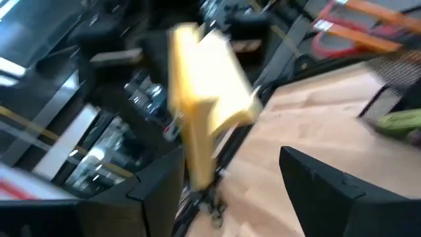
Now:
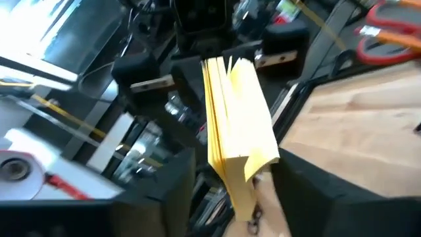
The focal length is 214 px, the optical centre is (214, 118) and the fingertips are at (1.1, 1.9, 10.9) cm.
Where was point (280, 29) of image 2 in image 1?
[245, 17]
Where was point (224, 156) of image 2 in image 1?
[192, 97]
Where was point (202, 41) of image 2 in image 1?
[172, 18]
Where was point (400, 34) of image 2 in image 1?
[349, 30]
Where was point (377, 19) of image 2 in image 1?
[329, 16]
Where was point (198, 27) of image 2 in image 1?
[169, 5]
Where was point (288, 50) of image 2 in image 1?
[252, 38]
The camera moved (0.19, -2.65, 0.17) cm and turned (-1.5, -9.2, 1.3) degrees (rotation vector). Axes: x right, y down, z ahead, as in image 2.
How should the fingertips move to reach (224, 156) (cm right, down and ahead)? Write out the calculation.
Match in image 1: (192, 97)
Lens distortion: small
Corrected for the turn = (192, 97) rotated by (1.5, 9.2, -1.3) degrees = (226, 92)
Parallax in y = 92 - 156 = -64 px
Pixels from centre = 92 - 118 = -26 px
Depth = (focal length * move down - pixels from centre * move ahead) / parallax = (214 * (-2.65) - (-26) * 0.17) / (-64) = (-567.1 - (-4.42)) / (-64) = -562.68 / (-64) = 8.8 cm
Right of the camera = (x - centre x) * depth / focal length = (224 - 214) * 8.8 / 214 = 0.4 cm
Down from the camera = (y - centre y) * depth / focal length = (156 - 118) * 8.8 / 214 = 1.6 cm
From the fingertips = (right, down, depth) - fingertips = (0.4, 1.6, 8.8) - (1.1, 1.9, 10.9) = (-0.7, -0.3, -2.1) cm
Between the fingers? maybe
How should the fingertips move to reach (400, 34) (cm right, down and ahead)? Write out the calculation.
Match in image 1: (349, 30)
Lens distortion: small
Corrected for the turn = (349, 30) rotated by (1.5, 9.2, -1.3) degrees = (403, 8)
Parallax in y = 8 - 34 = -26 px
Pixels from centre = 8 - 118 = -110 px
Depth = (focal length * move down - pixels from centre * move ahead) / parallax = (214 * (-2.65) - (-110) * 0.17) / (-26) = (-567.1 - (-18.7)) / (-26) = -548.4 / (-26) = 21.1 cm
Right of the camera: about 18.5 cm
Down from the camera: about -8.3 cm
From the fingertips = (right, down, depth) - fingertips = (18.5, -8.3, 21.1) - (1.1, 1.9, 10.9) = (17.4, -10.2, 10.2) cm
Between the fingers? no
